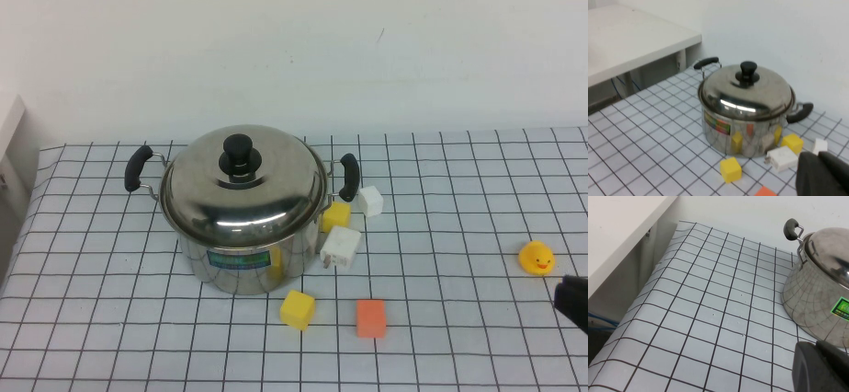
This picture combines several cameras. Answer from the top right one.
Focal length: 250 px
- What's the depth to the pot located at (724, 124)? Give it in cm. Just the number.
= 50.5
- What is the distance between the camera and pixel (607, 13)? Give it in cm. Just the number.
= 111.7
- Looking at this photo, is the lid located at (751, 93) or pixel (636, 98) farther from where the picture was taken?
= pixel (636, 98)
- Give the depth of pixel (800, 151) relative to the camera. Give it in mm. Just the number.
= 585
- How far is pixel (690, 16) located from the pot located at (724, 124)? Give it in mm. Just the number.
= 594
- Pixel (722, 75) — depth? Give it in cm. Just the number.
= 54.6
